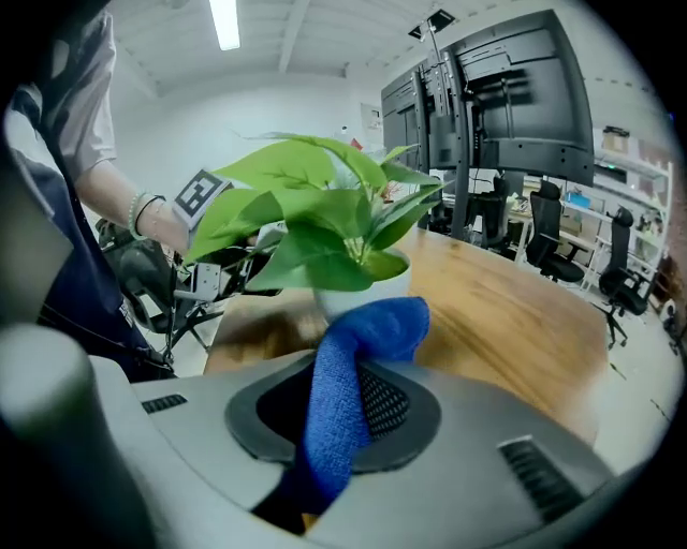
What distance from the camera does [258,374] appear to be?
68 millimetres

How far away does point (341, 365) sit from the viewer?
8.5 centimetres

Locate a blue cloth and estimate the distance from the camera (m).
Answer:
(371,326), 0.107 m

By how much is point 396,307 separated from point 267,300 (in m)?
0.21

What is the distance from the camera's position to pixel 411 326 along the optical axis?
0.372ft

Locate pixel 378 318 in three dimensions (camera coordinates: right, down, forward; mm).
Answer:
(26, 32, 110)

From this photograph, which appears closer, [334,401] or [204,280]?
[334,401]

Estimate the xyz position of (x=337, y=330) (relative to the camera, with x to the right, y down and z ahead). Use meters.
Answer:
(-0.003, 0.038, 0.104)

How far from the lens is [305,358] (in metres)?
0.09

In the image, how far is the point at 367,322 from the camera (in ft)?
0.35

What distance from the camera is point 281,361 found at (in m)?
0.09

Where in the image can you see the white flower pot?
[375,288]

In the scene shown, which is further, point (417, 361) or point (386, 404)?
point (417, 361)

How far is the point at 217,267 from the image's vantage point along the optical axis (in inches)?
6.03

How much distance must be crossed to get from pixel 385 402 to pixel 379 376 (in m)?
0.01

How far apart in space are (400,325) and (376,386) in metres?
0.05

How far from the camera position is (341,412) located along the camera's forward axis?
0.06m

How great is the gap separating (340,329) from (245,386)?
6.5 centimetres

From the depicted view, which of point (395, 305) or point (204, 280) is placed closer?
point (395, 305)
